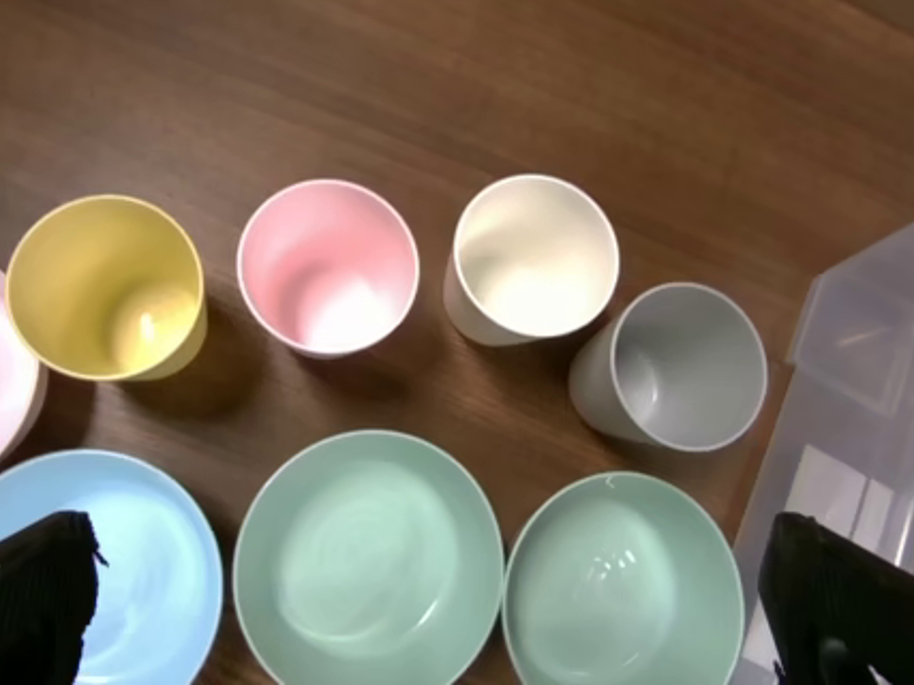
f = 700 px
Q1. Which horizontal direction in the frame leads the light blue bowl seen at [155, 628] to the pale green bowl seen at [369, 566]?
[A] right
[B] left
A1. A

Q2. In the picture, would the pale green bowl seen at [369, 566] be moved right or left to get to the yellow cup?
[A] right
[B] left
A2. B

Q3. To head to the pale green bowl seen at [369, 566], should the yellow cup move down or up in the image?
[A] down
[B] up
A3. A

Q4. Going by the picture alone, is the yellow cup up or down from the light blue bowl seen at [155, 628]? Choose one.
[A] down
[B] up
A4. B

